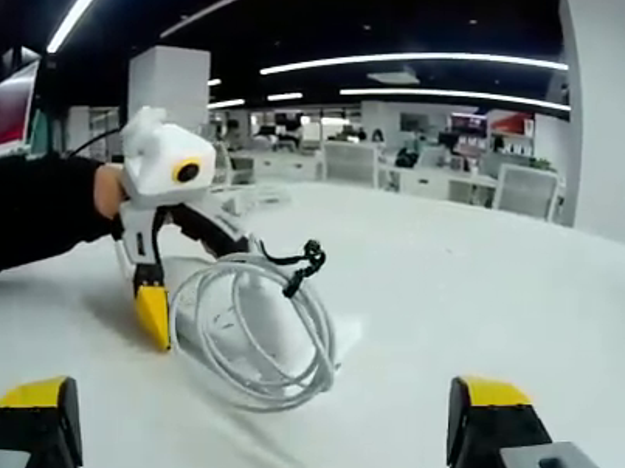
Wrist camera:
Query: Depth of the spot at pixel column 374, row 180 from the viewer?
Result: 240 cm
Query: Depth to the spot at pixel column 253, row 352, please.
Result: 23 cm
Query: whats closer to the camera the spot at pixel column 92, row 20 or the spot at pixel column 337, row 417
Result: the spot at pixel column 337, row 417
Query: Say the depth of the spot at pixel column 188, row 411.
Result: 16 cm
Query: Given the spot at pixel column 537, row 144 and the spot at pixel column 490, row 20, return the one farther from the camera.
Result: the spot at pixel column 537, row 144
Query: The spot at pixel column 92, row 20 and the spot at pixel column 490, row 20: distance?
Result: 495 cm
